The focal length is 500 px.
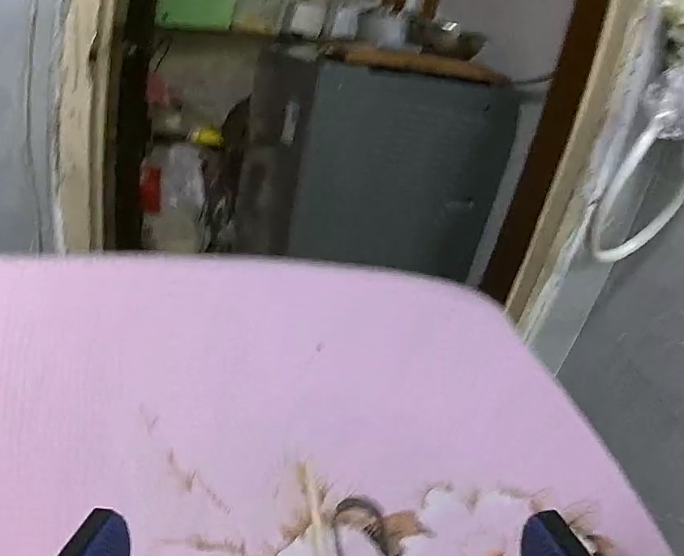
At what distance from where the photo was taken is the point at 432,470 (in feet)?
0.781

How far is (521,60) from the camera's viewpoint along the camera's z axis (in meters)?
1.090

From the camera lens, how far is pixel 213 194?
154.0cm

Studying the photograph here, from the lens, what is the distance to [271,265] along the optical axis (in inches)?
13.30

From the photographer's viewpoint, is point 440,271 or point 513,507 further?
point 440,271

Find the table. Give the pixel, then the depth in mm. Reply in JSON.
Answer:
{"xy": [25, 395], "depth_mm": 208}

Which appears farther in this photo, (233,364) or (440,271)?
(440,271)

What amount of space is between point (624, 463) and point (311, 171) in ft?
2.567

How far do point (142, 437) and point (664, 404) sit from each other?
749 millimetres

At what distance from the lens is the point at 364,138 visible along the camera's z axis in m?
0.971

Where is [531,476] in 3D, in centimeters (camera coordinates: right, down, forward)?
(10.5, 10.4, 24.3)

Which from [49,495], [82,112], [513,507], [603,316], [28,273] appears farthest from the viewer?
[603,316]

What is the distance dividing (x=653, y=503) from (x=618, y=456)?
0.110m

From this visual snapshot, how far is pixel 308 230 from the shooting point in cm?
104.2

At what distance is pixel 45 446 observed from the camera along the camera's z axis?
0.192 meters

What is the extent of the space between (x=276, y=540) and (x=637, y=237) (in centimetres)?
70.2

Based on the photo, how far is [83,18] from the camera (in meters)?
0.442

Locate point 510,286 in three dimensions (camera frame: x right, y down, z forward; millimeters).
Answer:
(299, 8, 858)
